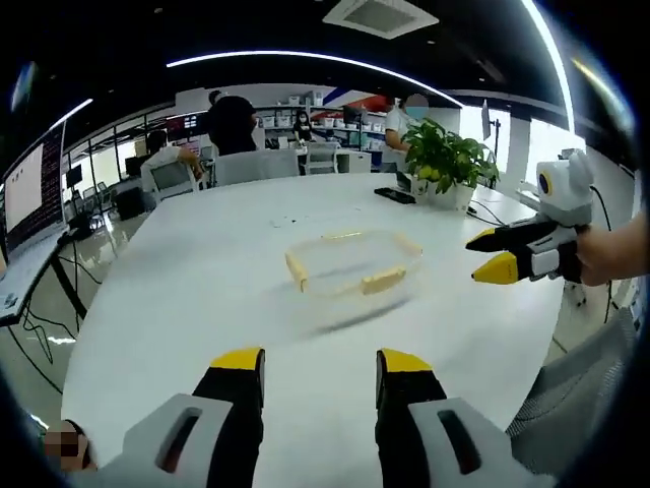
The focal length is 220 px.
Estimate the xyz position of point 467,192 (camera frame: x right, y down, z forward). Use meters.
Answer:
(0.514, -0.209, 0.609)

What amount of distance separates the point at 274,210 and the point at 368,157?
9.967 ft

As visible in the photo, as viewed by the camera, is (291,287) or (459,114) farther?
(459,114)

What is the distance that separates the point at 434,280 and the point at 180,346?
403 mm

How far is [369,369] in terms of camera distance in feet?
0.667

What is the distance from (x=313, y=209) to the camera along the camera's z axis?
621 millimetres

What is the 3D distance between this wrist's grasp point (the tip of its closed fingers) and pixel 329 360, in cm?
11.4

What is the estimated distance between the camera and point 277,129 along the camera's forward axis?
473.4 cm

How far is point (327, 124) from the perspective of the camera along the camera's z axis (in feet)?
16.688

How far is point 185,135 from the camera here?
2.300 m

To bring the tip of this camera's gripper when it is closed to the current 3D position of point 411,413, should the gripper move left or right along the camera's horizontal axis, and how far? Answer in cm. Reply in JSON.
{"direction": "right", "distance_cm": 3.2}

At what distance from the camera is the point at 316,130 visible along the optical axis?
4.954m

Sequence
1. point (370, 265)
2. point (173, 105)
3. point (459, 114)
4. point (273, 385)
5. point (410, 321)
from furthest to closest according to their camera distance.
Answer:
point (459, 114) → point (173, 105) → point (370, 265) → point (410, 321) → point (273, 385)

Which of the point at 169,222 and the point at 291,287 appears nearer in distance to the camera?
the point at 291,287

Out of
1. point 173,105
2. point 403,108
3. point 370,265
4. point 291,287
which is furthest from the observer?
point 173,105

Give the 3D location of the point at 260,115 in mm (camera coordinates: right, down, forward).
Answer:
(-1533, -3417, 4439)

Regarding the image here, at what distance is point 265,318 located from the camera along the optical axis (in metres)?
0.267

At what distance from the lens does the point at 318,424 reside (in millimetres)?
150

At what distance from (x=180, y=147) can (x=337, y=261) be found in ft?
6.651

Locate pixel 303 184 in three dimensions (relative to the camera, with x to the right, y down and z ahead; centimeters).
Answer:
(-8.2, -29.7, 91.5)

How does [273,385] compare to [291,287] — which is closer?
[273,385]

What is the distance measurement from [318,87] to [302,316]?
6398 millimetres

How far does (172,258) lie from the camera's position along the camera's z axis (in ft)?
1.257

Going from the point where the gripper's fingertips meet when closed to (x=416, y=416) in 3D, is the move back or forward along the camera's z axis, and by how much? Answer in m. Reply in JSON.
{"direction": "back", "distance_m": 0.076}

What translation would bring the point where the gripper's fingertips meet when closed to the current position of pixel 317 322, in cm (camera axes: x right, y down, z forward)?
(-0.3, 3.9, 14.0)

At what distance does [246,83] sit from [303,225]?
5.748 metres

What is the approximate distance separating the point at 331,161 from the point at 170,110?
176.80 inches
